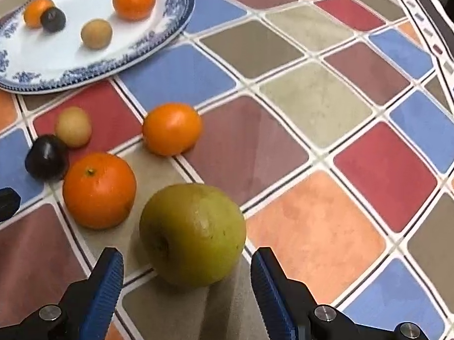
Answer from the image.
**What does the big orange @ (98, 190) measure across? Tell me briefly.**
Approximately 3.9 centimeters.

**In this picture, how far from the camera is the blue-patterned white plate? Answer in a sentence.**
The depth is 24.0 centimeters.

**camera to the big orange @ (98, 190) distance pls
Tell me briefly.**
Estimated at 14.4 centimeters.

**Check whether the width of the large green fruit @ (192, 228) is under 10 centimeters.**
Yes.

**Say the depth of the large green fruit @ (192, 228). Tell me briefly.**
Estimated at 11.8 centimeters.

